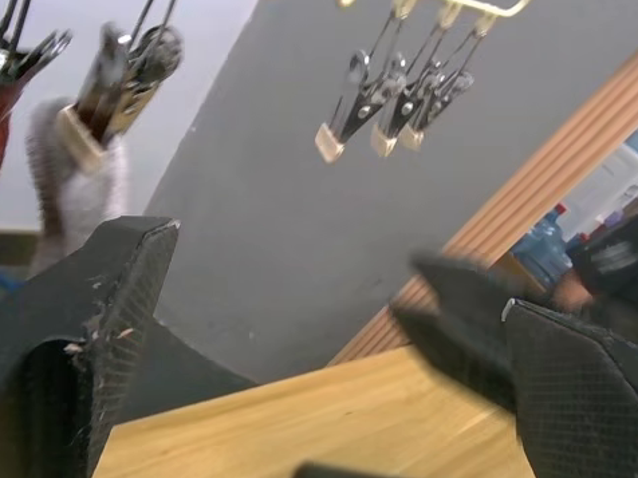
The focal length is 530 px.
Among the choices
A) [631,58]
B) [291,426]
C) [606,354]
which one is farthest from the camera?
[631,58]

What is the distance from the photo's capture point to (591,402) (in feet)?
0.259

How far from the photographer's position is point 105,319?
0.214ft

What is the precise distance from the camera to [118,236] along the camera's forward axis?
0.082 meters

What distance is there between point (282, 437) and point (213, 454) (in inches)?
2.15

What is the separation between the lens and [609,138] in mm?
646

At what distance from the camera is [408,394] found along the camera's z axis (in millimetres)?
467

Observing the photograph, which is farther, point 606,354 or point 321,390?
point 321,390

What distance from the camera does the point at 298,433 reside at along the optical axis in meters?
0.395

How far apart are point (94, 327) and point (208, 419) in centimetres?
34.4

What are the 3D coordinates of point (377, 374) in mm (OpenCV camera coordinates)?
(52, 122, 475)

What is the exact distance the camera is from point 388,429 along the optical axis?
42.8cm

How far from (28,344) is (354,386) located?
0.418 meters

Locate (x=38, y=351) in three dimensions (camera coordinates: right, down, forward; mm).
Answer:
(-33, 13, 60)

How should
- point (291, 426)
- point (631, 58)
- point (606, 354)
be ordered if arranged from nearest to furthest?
point (606, 354) → point (291, 426) → point (631, 58)

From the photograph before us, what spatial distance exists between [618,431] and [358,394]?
392 millimetres

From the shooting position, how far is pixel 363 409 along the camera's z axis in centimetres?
43.8

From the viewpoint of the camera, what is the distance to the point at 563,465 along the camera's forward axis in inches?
3.25

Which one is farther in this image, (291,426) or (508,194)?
(508,194)

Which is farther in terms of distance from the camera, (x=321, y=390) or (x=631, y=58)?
(x=631, y=58)

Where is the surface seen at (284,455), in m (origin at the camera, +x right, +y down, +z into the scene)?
(-0.025, 0.156, 0.375)

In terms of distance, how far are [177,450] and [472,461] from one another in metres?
0.236

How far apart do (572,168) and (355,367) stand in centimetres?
40.9
